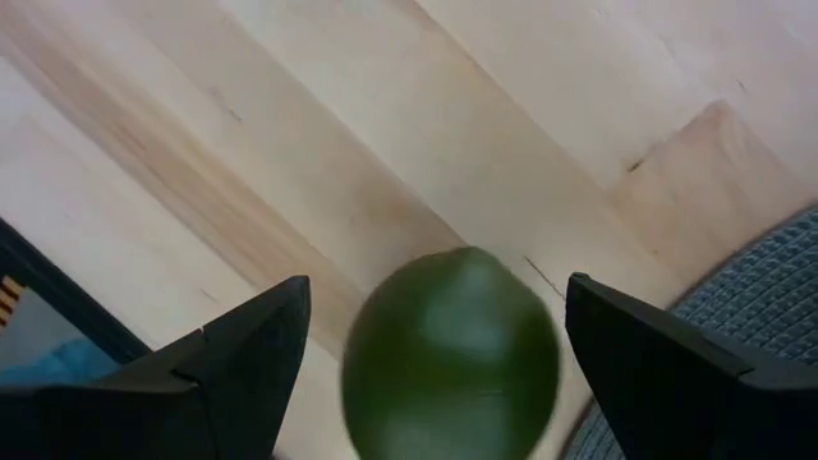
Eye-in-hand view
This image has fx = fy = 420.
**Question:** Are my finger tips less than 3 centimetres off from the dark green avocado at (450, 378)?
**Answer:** yes

